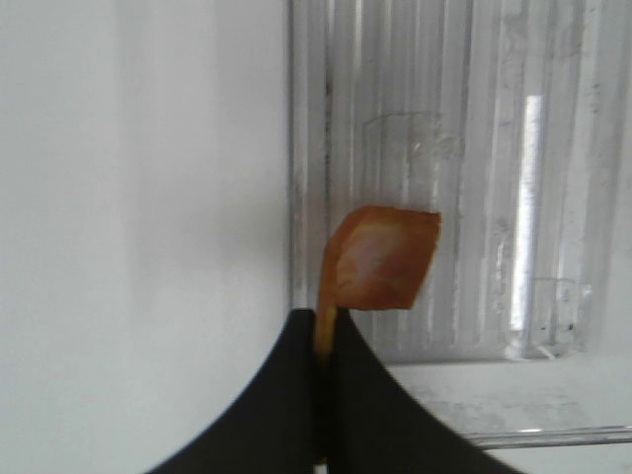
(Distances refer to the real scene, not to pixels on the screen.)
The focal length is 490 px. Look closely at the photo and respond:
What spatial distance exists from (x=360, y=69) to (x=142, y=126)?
8.8 centimetres

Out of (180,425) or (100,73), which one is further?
(180,425)

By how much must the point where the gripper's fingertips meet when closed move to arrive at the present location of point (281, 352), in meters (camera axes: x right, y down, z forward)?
(-0.006, -0.005, -0.026)

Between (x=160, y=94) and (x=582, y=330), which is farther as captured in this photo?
(x=582, y=330)

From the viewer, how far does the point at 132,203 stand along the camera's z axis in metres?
0.194

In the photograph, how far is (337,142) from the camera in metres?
0.196

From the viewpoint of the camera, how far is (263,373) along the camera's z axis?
0.087 meters

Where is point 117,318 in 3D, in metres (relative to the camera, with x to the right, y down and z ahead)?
(-0.080, 0.042, 0.200)

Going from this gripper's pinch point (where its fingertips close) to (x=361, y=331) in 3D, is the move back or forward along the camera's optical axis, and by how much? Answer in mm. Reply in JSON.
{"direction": "forward", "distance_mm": 87}

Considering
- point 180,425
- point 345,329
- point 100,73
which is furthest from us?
point 180,425

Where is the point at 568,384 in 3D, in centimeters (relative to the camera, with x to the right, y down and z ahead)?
(11.3, 7.5, 21.9)

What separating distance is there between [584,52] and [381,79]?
82 millimetres

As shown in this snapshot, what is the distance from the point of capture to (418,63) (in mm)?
193

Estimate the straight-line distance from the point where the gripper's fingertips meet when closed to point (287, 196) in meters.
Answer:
0.087

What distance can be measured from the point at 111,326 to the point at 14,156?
76 millimetres

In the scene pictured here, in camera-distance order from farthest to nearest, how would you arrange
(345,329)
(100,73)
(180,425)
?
(180,425)
(100,73)
(345,329)

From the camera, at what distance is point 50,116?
0.614 feet

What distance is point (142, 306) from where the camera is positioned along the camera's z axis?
20.0 cm

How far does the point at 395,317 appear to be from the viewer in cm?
20.8

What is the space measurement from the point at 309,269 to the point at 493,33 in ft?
0.391

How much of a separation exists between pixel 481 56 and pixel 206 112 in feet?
0.363

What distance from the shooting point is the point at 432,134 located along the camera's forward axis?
7.80 inches

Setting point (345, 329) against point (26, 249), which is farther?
point (26, 249)

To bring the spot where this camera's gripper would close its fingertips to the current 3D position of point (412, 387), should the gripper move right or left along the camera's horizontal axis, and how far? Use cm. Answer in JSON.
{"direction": "right", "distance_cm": 4.3}

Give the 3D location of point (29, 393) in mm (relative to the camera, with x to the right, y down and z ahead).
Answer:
(-117, 73, 201)

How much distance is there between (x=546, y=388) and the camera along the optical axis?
0.218 metres

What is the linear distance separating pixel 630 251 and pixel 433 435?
188 mm
